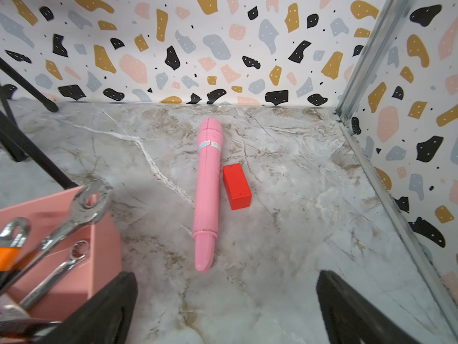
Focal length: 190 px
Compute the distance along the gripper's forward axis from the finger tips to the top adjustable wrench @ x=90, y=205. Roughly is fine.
The top adjustable wrench @ x=90, y=205 is 8 centimetres ahead.
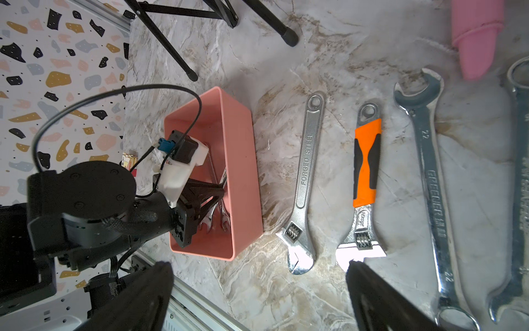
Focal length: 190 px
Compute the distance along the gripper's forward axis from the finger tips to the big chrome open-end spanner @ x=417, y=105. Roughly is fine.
The big chrome open-end spanner @ x=417, y=105 is 15 centimetres ahead.
